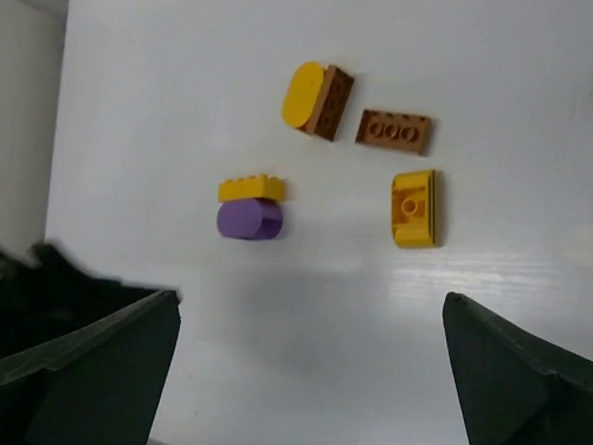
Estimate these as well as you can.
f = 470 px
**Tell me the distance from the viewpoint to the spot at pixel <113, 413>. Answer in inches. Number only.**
4

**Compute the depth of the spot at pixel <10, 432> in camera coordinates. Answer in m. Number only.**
0.07

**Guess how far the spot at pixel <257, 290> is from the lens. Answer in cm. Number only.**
48

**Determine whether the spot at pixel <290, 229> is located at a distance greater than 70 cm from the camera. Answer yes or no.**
No

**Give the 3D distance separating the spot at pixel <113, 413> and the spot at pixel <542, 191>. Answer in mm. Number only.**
311

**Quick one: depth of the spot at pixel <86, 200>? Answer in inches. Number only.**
28

